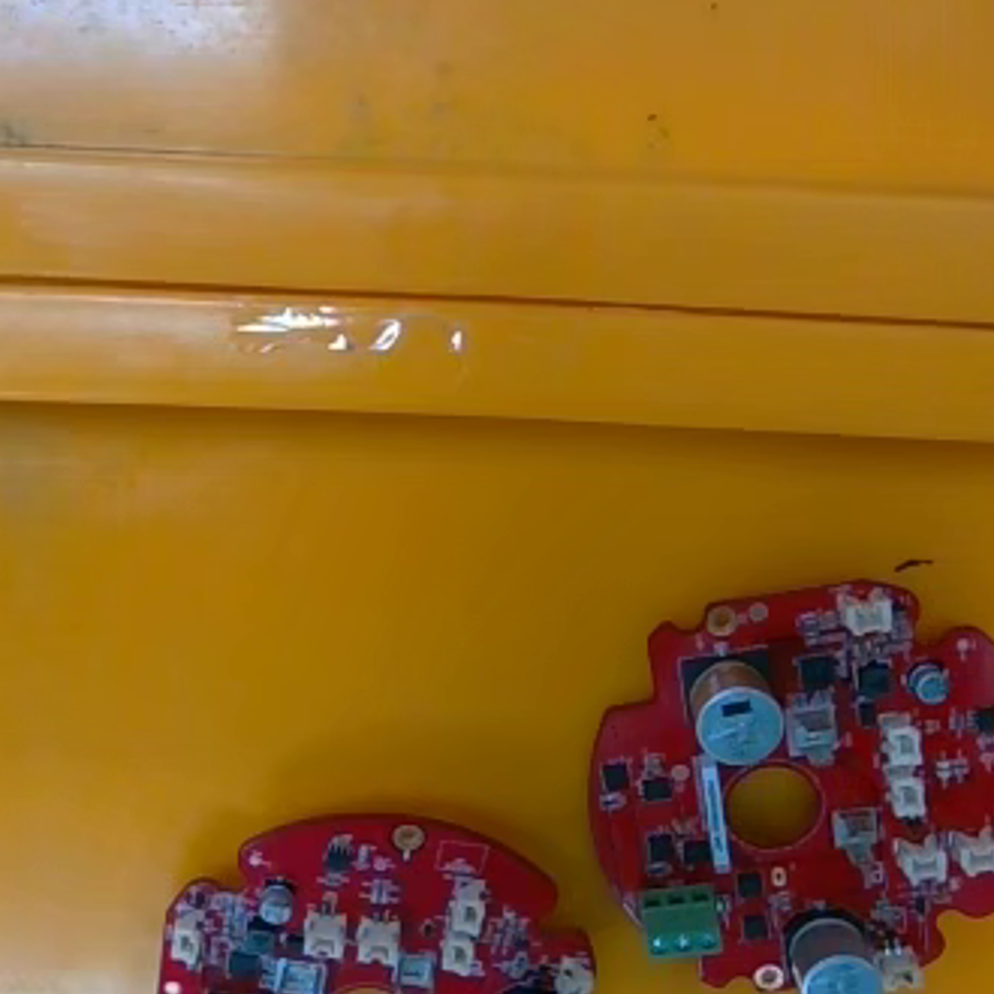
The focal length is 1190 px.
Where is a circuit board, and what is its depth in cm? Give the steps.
Location: (920, 784)
Edges: (710, 983), (918, 609)
Apparent span = √((918 − 710)² + (983 − 609)²) = 428 px
True span ≈ 9.2 cm
Distance = focal length × true span ÷ apparent span = 1190 × 9.2 ÷ 428 = 25.6 cm
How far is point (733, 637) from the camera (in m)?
0.232
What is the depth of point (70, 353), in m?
0.156
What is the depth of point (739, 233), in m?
0.153
